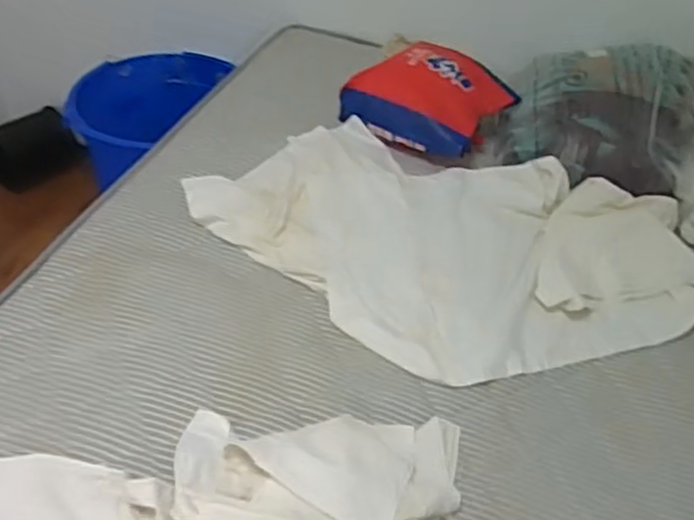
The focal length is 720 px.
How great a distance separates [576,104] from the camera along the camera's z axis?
141.1cm

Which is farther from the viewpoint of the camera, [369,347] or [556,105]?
[556,105]

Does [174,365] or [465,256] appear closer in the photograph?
[174,365]

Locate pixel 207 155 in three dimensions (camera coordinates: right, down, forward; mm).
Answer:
(-279, -210, 1433)

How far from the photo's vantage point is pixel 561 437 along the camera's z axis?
3.605 feet

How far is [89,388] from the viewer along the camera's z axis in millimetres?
1068

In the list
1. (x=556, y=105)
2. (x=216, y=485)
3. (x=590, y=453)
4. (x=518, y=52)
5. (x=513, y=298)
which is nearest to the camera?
(x=216, y=485)

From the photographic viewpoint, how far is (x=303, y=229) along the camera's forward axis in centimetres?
132.1

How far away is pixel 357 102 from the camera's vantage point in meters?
1.538

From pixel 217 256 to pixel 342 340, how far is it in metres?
0.278

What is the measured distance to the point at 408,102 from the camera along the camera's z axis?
1482mm

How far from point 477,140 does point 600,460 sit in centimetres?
73.0

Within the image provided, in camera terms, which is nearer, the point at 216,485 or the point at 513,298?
the point at 216,485

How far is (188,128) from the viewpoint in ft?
4.958

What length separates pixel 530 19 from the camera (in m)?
2.287

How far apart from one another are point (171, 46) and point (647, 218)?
175.9 centimetres

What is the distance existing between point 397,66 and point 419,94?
8.2 centimetres

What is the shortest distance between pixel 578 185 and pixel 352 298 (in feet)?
1.752

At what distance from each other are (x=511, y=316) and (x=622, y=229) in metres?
0.326

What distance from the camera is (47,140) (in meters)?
2.327

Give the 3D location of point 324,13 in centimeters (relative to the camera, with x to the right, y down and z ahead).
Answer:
(-8.1, -90.0, 258.1)

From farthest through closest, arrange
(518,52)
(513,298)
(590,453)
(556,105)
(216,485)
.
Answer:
(518,52) → (556,105) → (513,298) → (590,453) → (216,485)

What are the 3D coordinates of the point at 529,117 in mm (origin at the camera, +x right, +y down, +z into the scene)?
(377, -295, 1476)
